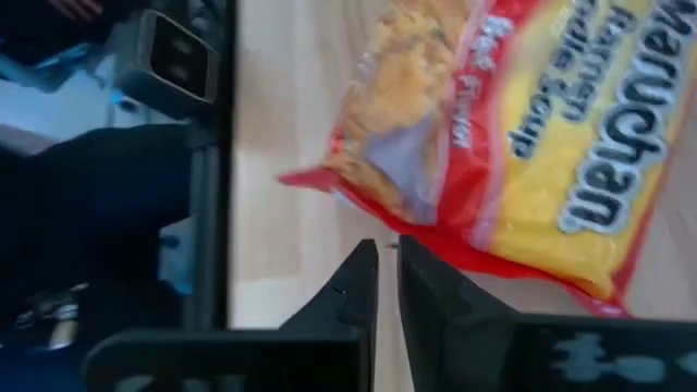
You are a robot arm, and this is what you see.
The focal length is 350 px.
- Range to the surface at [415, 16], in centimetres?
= 12.8
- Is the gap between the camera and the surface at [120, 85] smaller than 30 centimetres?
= yes
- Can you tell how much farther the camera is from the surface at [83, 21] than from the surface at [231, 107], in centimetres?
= 78.2
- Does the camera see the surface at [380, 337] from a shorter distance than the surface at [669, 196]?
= no
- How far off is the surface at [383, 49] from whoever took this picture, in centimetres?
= 13.0
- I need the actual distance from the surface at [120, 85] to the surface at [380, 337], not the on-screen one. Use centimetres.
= 18.3
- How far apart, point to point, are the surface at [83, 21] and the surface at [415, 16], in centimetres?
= 126.5
